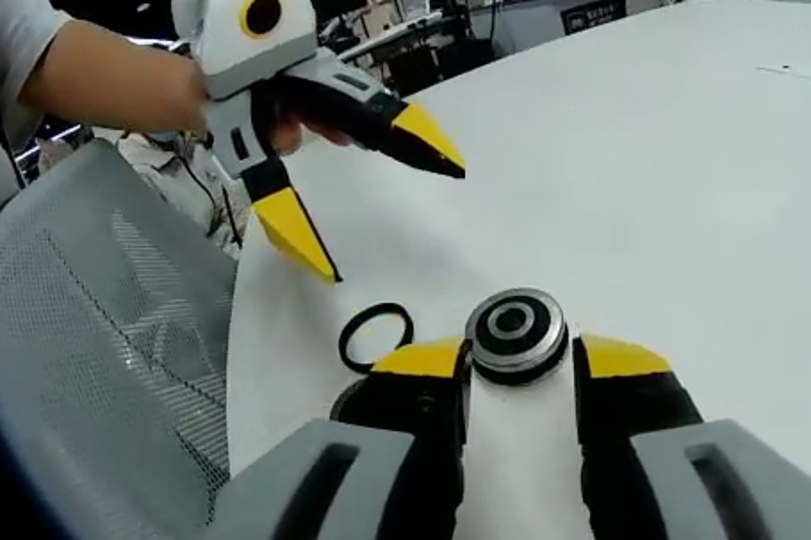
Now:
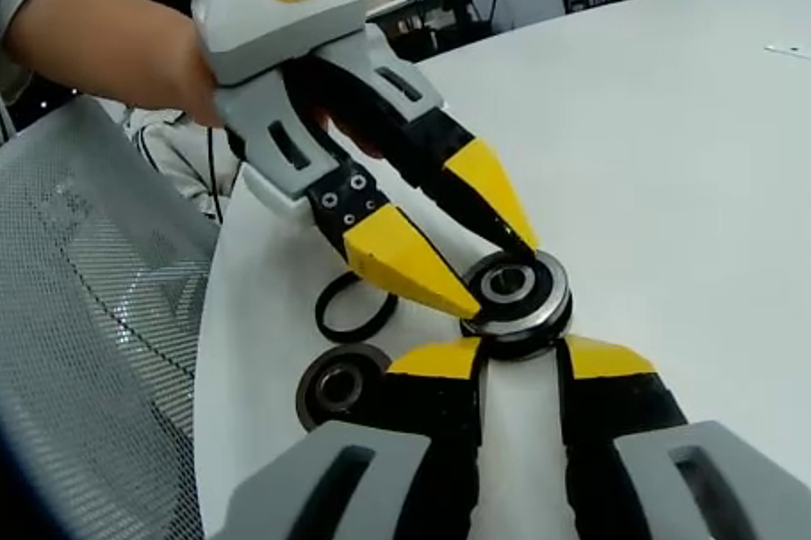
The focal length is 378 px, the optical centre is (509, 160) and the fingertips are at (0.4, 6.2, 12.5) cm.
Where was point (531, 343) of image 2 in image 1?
[533, 372]
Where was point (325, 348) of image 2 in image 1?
[351, 380]
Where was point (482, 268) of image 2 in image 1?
[488, 306]
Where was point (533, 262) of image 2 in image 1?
[534, 302]
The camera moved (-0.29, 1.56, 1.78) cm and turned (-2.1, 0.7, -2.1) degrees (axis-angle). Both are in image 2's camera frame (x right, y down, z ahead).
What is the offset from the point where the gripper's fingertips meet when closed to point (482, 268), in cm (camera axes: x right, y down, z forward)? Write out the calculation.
Match in image 1: (488, 306)
Lens distortion: too large to triangulate
Depth ≈ 13.8 cm
Right of the camera = (x - centre x) · depth / focal length = (482 - 509) · 13.8 / 378 = -1.0 cm
Down from the camera = (y - centre y) · depth / focal length = (268 - 160) · 13.8 / 378 = 3.9 cm
Offset = (right, down, depth) - fingertips = (-1.0, 3.9, 13.8) - (0.4, 6.2, 12.5) = (-1.4, -2.3, 1.3) cm
Between the fingers? no
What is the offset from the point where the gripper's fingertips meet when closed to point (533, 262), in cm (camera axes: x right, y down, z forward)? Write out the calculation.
Match in image 1: (534, 302)
Lens distortion: too large to triangulate
Depth ≈ 13.4 cm
Right of the camera = (x - centre x) · depth / focal length = (533 - 509) · 13.4 / 378 = 0.9 cm
Down from the camera = (y - centre y) · depth / focal length = (262 - 160) · 13.4 / 378 = 3.6 cm
Offset = (right, down, depth) - fingertips = (0.9, 3.6, 13.4) - (0.4, 6.2, 12.5) = (0.5, -2.6, 0.9) cm
Between the fingers? no
